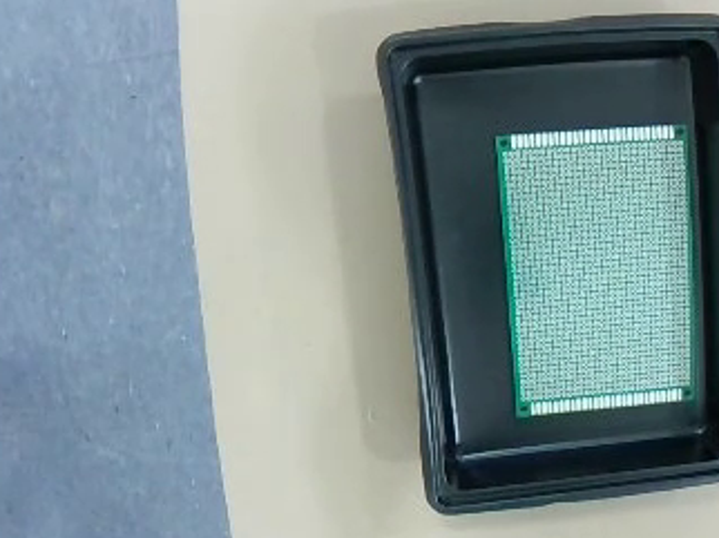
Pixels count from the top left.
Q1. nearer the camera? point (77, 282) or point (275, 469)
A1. Point (275, 469)

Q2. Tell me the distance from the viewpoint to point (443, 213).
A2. Roughly 12.8 inches

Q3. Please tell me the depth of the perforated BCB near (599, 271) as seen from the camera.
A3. Roughly 12.8 inches

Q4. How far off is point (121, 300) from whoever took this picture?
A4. Roughly 49.4 inches

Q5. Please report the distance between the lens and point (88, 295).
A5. Roughly 49.6 inches

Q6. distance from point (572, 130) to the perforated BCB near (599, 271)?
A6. Roughly 2.3 inches

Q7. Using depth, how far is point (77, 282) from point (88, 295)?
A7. Roughly 1.1 inches

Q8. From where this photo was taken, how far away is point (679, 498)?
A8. Roughly 13.4 inches

